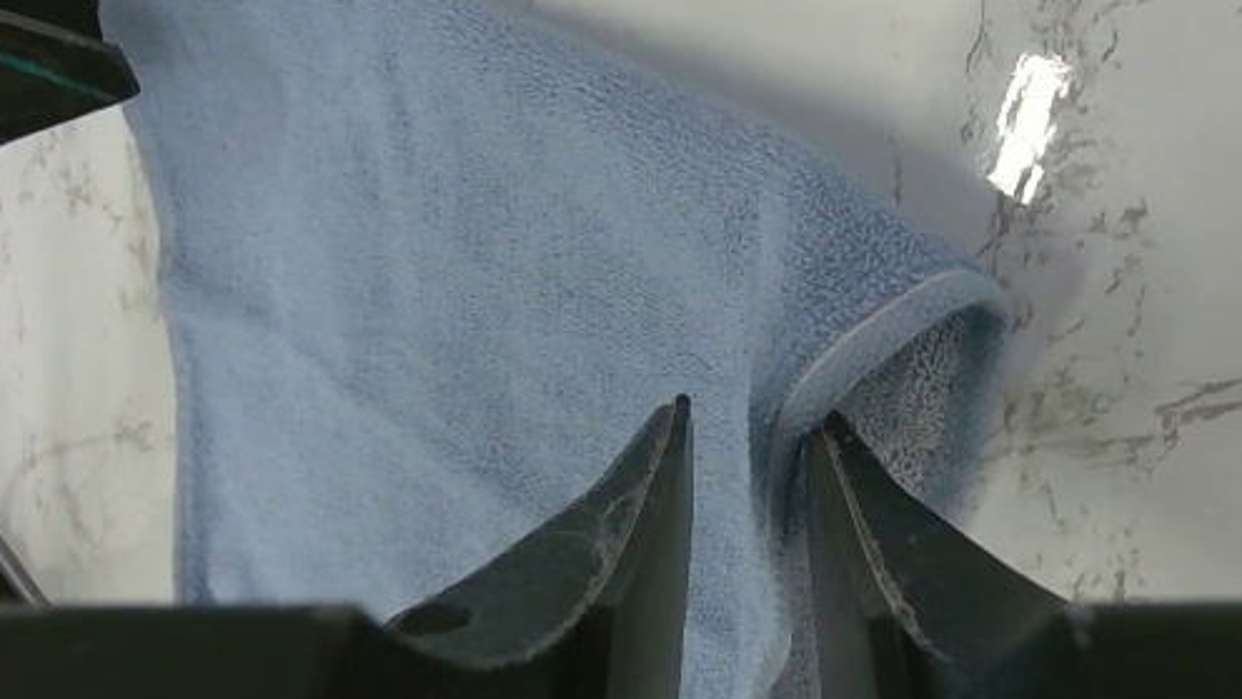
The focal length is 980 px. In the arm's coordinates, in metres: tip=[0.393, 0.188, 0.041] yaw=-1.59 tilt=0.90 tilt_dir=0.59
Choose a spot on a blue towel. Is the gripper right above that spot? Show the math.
Blue towel: at (459, 241)
Where the gripper would land: (748, 431)
Gap right in the image ≈ -0.096 m
Gap up in the image ≈ 0.021 m
Image right, in the arm's axes = (cos(yaw), sin(yaw)) = (cos(-1.59), sin(-1.59)) = (-0.019, -1.000)
Image up, in the arm's axes = (-sin(yaw), cos(yaw)) = (1.000, -0.019)
Move = gap right · image right + gap up · image up = -0.096 · (-0.019, -1.000) + 0.021 · (1.000, -0.019) = (0.023, 0.096) m
Target = tip + move = (0.393, 0.188) + (0.023, 0.096) = (0.416, 0.284) m
Length of the move = √(0.023² + 0.096²) = 0.099 m
Lined up (within 0.02 m)? 0.099 ≥ 0.02, so no
